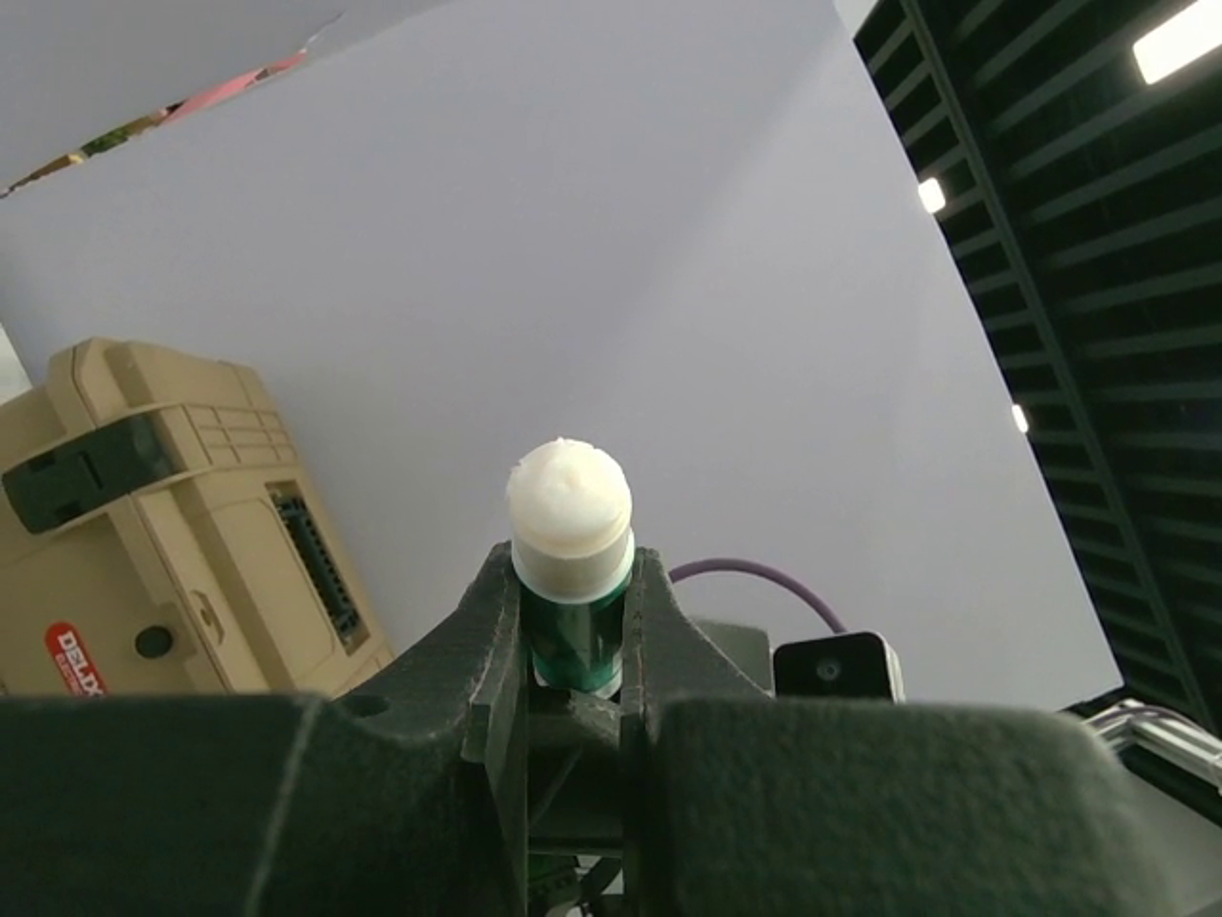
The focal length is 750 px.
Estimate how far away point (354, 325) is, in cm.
80.6
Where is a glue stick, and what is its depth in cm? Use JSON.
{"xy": [569, 497], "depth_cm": 10.9}
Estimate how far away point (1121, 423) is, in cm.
258.6
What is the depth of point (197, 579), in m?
0.547
